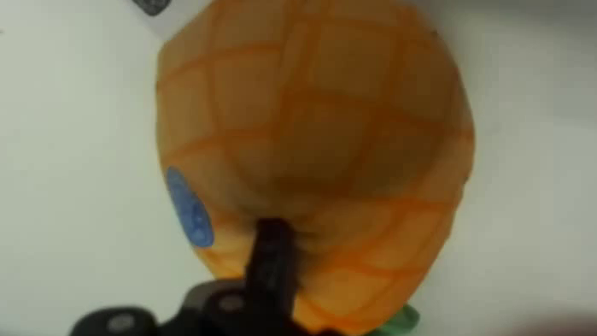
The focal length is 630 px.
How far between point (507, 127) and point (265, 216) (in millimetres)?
97

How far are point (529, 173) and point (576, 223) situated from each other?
0.089ft

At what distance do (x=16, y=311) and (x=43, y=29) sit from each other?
0.13 meters

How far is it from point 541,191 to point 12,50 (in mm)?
186

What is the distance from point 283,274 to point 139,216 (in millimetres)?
122

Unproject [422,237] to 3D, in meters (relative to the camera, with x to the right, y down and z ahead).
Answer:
(0.031, 0.017, 0.157)

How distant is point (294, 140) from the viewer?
0.471 ft

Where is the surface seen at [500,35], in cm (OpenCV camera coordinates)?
(6.2, -4.1, 18.8)

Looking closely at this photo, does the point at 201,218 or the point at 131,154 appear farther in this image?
the point at 131,154

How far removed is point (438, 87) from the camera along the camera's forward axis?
15.2 centimetres

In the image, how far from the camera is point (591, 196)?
21.1 cm

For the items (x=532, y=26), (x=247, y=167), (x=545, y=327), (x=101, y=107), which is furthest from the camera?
(x=545, y=327)

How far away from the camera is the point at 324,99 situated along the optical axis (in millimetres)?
144

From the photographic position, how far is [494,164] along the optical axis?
0.688 feet

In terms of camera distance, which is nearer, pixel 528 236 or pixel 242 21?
pixel 242 21

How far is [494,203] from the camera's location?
21.7 cm

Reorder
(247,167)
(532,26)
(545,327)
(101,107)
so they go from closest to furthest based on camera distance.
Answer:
(247,167), (532,26), (101,107), (545,327)

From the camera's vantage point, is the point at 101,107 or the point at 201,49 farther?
the point at 101,107

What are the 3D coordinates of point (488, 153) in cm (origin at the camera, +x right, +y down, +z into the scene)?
(6.4, -0.5, 20.8)

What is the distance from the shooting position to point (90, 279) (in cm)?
26.3

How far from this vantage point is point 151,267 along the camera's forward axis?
25.5cm

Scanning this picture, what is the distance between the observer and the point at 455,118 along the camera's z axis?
155 mm

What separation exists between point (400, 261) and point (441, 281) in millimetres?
89
